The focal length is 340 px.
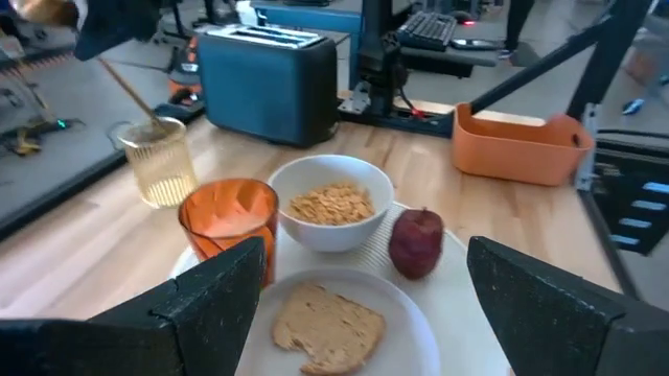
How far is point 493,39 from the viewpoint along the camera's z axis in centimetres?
107.5

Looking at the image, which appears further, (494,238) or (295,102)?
(295,102)

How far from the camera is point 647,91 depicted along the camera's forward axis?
10.538 feet

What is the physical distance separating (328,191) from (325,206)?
0.032m

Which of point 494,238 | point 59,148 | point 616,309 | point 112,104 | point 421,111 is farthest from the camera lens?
point 112,104

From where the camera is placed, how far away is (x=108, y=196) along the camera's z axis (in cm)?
49.6

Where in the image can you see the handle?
[130,90]

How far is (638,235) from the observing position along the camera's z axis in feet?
2.139

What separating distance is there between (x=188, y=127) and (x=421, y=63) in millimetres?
682

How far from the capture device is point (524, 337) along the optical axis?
0.080m

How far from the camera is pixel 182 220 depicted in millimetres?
293

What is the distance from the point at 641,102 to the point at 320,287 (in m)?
3.858

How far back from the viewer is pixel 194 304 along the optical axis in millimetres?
65

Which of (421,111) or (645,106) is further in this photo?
(645,106)

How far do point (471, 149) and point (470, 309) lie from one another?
27.6 cm

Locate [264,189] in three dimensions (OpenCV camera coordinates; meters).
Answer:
(-0.071, -0.002, 0.335)

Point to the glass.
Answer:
(158, 165)

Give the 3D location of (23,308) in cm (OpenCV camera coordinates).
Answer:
(-32.1, 12.0, 34.3)

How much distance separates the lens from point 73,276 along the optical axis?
378 millimetres
